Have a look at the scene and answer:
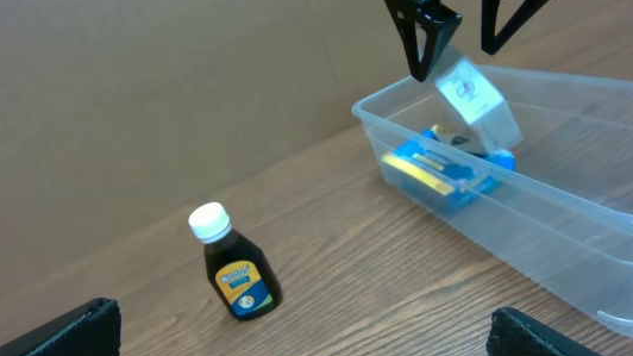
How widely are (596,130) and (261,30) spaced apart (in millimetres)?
418

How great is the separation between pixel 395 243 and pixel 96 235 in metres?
0.46

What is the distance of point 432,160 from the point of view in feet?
1.15

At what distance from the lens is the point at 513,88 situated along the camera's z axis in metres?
0.36

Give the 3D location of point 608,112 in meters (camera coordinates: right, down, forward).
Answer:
(0.217, -0.049, 0.292)

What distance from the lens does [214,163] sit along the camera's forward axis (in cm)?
59.7

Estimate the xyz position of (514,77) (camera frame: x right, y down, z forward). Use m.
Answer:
(0.180, -0.091, 0.357)

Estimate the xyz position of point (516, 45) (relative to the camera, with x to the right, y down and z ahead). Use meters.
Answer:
(0.351, -0.232, 0.688)

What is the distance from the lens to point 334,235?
1.352ft

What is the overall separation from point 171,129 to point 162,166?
0.06 meters

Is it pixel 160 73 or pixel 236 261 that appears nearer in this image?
pixel 236 261

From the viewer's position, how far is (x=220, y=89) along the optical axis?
0.56m

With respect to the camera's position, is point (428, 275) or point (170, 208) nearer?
point (428, 275)

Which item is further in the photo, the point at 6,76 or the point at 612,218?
the point at 6,76

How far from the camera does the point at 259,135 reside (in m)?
0.60

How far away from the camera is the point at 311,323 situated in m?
0.32

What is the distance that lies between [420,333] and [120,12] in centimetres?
50.2

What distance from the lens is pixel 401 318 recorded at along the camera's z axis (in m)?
0.29

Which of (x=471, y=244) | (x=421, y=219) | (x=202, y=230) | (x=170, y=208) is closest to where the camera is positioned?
(x=202, y=230)

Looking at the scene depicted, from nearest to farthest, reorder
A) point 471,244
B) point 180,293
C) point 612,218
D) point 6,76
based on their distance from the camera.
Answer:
point 612,218 → point 471,244 → point 180,293 → point 6,76

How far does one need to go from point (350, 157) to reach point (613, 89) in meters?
0.32

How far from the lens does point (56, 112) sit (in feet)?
1.64

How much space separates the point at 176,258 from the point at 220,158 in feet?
0.58
